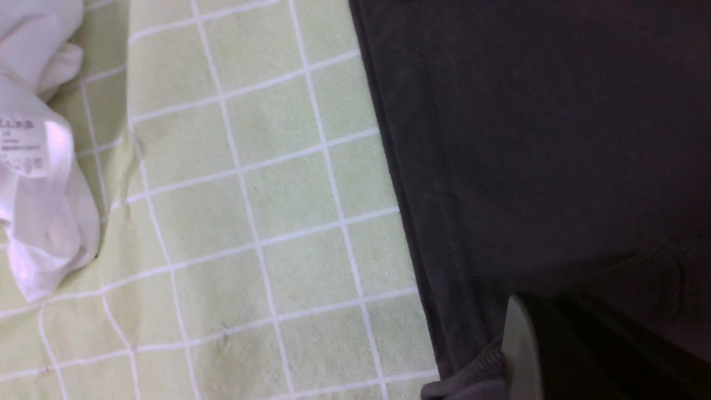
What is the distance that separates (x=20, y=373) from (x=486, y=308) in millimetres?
266

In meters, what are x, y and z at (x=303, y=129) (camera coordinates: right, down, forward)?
(-0.027, -0.038, 0.245)

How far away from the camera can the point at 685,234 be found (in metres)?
0.200

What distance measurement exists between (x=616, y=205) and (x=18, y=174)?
274 mm

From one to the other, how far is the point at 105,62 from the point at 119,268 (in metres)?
0.113

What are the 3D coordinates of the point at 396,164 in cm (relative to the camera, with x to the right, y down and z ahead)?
(1.8, -2.0, 23.3)

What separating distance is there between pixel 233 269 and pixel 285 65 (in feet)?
0.342

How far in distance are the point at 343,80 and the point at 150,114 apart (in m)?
0.100

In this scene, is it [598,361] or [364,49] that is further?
[364,49]

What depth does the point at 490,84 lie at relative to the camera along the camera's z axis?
21.3cm

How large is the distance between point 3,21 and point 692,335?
1.091 feet

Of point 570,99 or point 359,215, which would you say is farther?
point 359,215

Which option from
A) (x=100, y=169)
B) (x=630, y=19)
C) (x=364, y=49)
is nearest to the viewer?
(x=630, y=19)

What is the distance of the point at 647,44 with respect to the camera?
0.198 metres

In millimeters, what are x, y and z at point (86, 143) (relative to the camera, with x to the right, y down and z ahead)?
(-150, -35, 280)

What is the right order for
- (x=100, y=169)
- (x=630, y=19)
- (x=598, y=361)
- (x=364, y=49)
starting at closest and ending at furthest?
(x=598, y=361)
(x=630, y=19)
(x=364, y=49)
(x=100, y=169)

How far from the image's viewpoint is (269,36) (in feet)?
0.805

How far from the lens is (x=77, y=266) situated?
271mm

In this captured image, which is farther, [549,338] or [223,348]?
[223,348]

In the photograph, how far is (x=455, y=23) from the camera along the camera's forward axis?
8.42 inches

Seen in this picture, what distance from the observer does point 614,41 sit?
0.201 metres

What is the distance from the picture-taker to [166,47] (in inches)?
9.80

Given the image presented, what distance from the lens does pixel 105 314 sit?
0.275 metres
